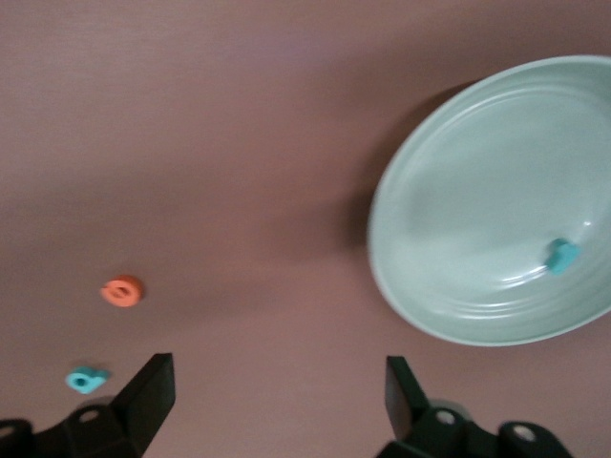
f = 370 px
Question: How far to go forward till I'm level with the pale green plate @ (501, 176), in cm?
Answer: 8.4

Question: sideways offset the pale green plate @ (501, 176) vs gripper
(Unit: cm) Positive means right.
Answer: 13.7

